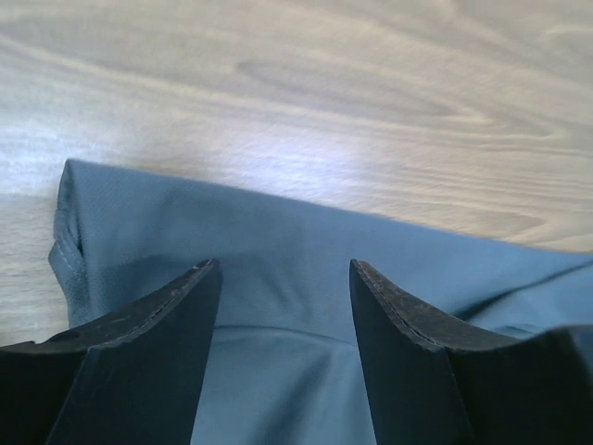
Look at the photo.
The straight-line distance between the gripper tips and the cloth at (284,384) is 87mm.
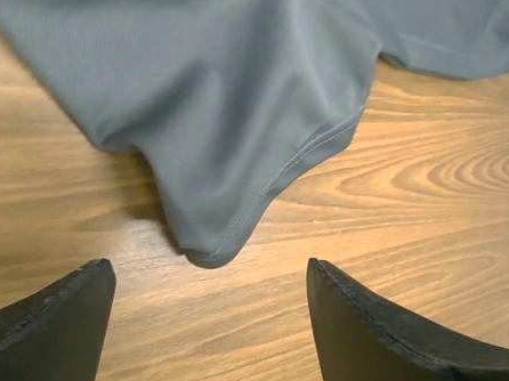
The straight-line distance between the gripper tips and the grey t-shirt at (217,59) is 99mm.
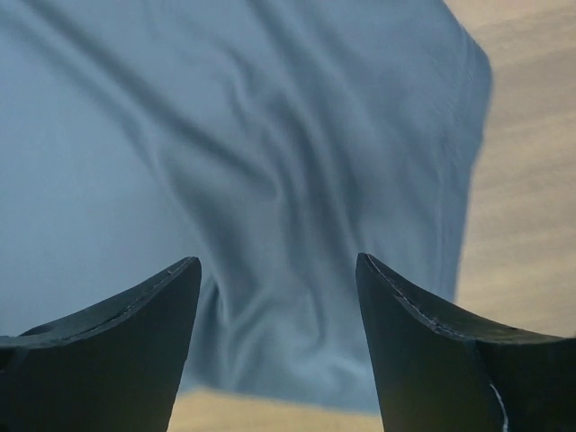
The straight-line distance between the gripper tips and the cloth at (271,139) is 84mm.
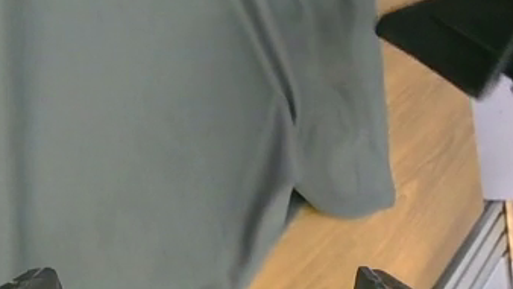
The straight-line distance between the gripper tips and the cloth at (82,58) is 165mm.
